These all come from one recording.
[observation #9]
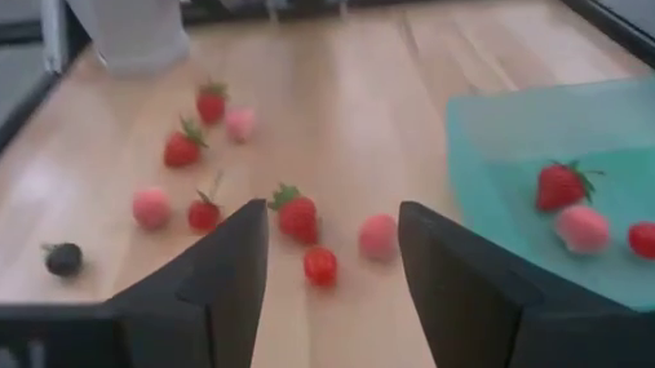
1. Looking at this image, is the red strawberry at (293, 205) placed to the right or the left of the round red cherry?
left
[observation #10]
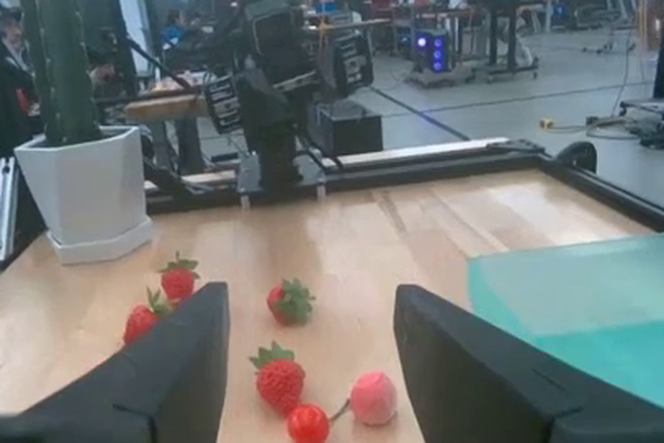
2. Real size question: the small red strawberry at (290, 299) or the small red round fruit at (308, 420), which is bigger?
the small red strawberry
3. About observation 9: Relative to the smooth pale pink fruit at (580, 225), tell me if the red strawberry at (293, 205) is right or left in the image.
left
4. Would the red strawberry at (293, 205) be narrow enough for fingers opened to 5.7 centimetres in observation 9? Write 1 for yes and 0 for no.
1
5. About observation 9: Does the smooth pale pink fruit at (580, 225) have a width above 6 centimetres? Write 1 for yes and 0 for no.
0
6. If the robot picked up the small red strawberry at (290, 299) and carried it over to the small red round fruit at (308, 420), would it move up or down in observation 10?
down
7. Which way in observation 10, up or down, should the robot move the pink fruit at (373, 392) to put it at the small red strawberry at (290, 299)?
up
